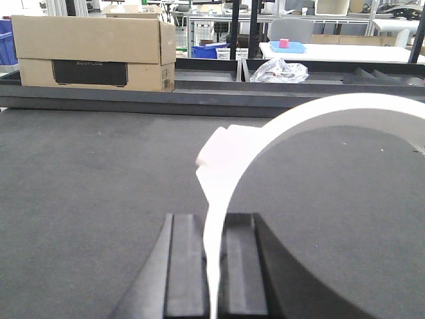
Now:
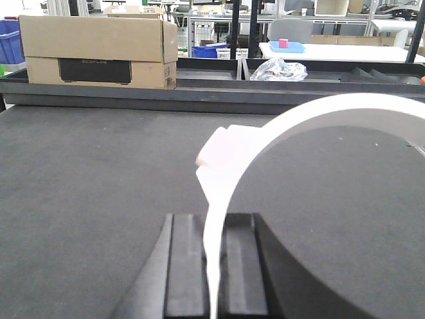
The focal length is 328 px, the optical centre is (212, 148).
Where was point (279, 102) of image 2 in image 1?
[280, 105]
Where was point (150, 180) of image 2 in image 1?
[146, 189]
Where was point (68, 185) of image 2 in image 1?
[59, 194]
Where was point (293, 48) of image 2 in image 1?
[293, 48]
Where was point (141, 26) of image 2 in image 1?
[137, 27]
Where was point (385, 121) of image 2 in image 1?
moved
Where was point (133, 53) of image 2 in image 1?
[129, 54]
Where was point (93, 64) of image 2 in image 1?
[88, 65]
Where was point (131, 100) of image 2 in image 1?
[127, 103]
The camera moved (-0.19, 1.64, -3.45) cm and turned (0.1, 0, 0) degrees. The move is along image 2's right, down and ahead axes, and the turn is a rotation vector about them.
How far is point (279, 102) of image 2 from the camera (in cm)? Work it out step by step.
In image 1: (280, 105)
Lens distortion: small
With the camera's turn undone = (280, 105) rotated by (-0.1, 0, 0) degrees = (280, 106)
Disparity in y = 106 - 102 = 4 px, too small to triangulate
Depth by eye ~ 107.6 cm
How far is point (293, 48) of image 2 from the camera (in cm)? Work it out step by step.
In image 1: (293, 48)
Lens distortion: small
With the camera's turn undone = (293, 48) rotated by (-0.1, 0, 0) degrees = (293, 49)
Disparity in y = 49 - 48 = 1 px, too small to triangulate
Depth by eye ~ 252.5 cm
